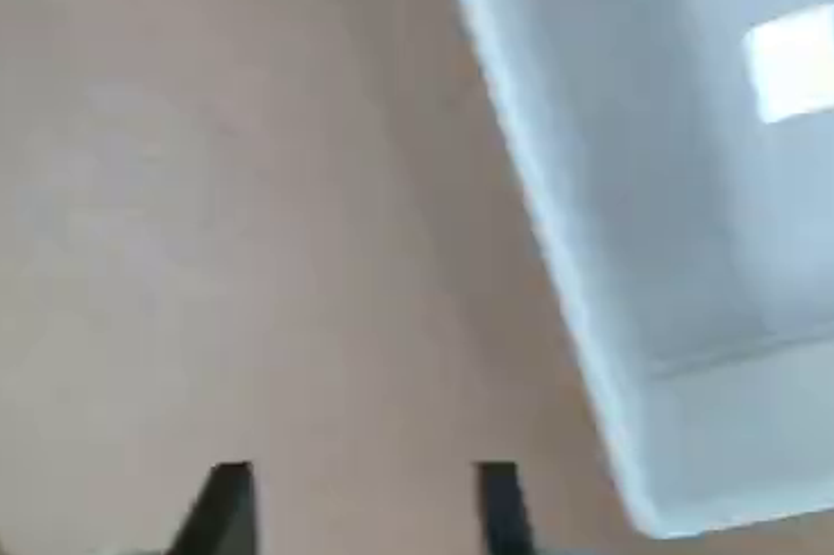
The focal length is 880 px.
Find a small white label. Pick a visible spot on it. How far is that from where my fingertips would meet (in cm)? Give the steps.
Where the fingertips would meet: pixel (369, 497), depth ≈ 15.6 cm
Small white label: pixel (794, 50), depth ≈ 39.2 cm
Forward = object depth − fingertip depth = 39.2 − 15.6 = 23.6 cm
Right of the fingertips ≈ 17.7 cm
Down from the fingertips ≈ -11.7 cm
Total distance = √(forward² + right² + down²) = √(23.6² + 17.7² + (-11.7)²) = 31.7 cm
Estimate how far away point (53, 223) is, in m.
0.467
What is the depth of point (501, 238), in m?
0.443
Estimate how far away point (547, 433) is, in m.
0.487
